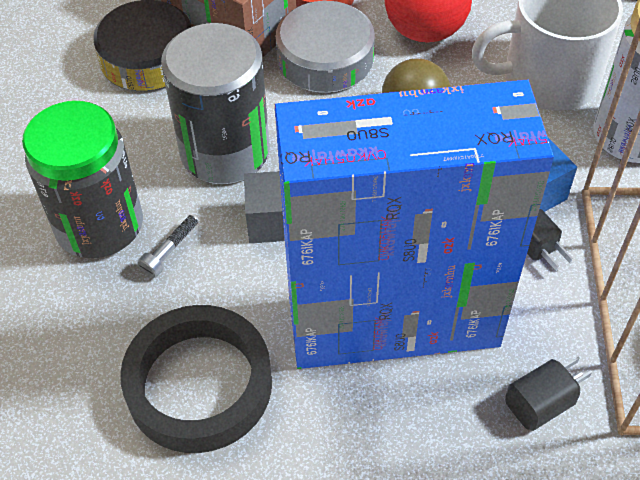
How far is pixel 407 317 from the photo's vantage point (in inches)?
25.37

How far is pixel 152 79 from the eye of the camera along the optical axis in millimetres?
829

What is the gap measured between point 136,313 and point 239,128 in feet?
0.516

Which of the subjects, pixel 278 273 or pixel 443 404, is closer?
pixel 443 404

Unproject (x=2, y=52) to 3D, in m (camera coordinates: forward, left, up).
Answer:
(0.875, 0.285, 0.168)

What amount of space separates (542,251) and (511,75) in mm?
182

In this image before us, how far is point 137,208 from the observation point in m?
0.737

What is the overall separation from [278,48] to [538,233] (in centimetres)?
27.5

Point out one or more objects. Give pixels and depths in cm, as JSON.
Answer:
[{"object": "box", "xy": [408, 218], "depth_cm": 55.4}, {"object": "jar", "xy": [83, 178], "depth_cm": 66.9}]

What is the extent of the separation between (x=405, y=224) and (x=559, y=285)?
0.702 ft

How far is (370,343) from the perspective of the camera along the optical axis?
2.190ft

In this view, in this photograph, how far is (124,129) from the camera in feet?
2.688

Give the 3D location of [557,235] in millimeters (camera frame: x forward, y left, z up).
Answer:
(721, -176, 3)

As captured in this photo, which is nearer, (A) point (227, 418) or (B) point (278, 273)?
(A) point (227, 418)

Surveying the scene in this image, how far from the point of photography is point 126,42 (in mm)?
830

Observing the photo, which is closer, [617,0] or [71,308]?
[71,308]

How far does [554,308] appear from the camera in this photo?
0.712 meters

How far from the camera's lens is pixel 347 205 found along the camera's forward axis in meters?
0.537
